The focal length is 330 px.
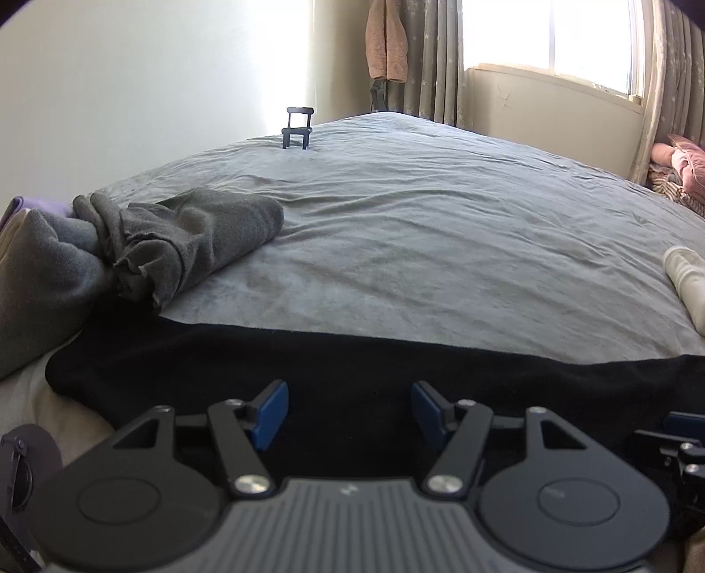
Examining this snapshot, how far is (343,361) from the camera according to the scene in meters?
0.178

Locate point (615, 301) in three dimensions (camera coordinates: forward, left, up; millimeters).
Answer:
(236, -254, 9)

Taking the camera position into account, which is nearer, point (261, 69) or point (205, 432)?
point (205, 432)

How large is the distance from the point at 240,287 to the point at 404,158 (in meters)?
0.553

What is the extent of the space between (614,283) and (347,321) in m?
0.287

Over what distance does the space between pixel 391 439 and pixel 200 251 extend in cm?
19.2

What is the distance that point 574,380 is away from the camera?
0.150 meters

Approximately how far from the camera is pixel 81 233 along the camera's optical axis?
0.195m

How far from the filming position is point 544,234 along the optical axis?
0.347 m

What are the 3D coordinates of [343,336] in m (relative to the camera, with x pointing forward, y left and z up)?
(0.193, 0.002, -0.015)

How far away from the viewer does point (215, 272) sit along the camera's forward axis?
10.83 inches

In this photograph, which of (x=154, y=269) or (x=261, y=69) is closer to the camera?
(x=154, y=269)

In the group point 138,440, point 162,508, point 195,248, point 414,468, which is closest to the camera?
point 162,508

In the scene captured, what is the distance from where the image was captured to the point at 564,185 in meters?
0.594

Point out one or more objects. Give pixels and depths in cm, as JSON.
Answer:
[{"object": "crumpled grey garment", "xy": [190, 238], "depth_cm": 23.6}]

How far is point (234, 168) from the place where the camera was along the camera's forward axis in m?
0.561

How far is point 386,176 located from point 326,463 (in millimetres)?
476

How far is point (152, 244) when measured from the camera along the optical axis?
20.8 centimetres
